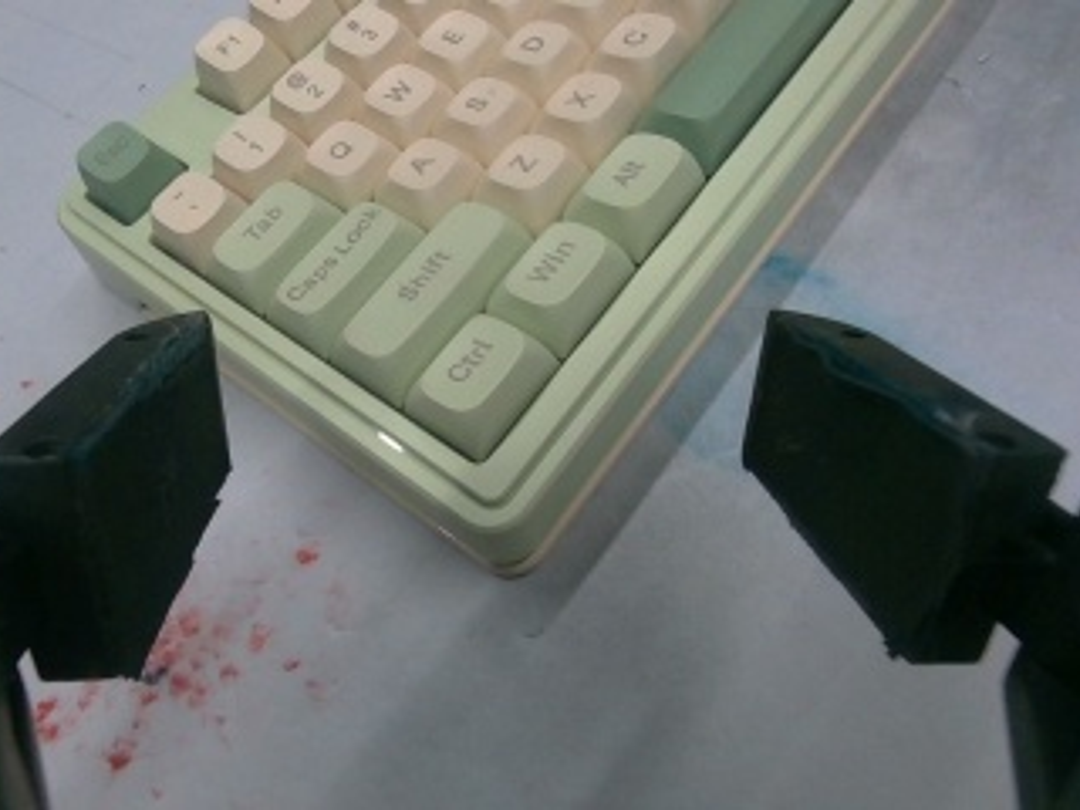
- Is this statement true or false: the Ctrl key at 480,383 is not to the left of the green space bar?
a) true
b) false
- b) false
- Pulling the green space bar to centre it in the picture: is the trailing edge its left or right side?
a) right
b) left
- a) right
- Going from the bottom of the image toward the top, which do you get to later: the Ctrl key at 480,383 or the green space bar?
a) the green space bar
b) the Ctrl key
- a) the green space bar
